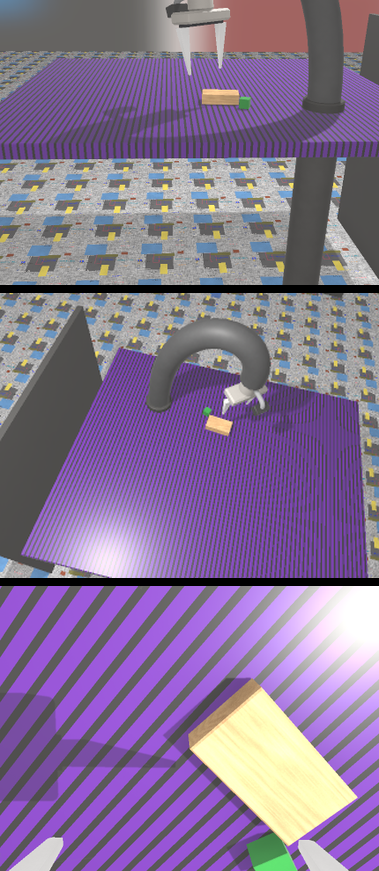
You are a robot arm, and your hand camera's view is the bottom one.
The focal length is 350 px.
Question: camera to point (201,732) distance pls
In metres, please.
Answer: Roughly 0.181 metres from the viewpoint.

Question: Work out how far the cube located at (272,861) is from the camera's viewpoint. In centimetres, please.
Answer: Roughly 20.2 centimetres.

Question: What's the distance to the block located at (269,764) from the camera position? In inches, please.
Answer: Roughly 7.0 inches.

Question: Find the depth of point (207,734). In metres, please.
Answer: Point (207,734) sits about 0.173 metres away.

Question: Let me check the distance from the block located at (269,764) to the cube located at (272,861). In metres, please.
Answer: Roughly 0.064 metres in a straight line.

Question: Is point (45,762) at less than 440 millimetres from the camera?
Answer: yep

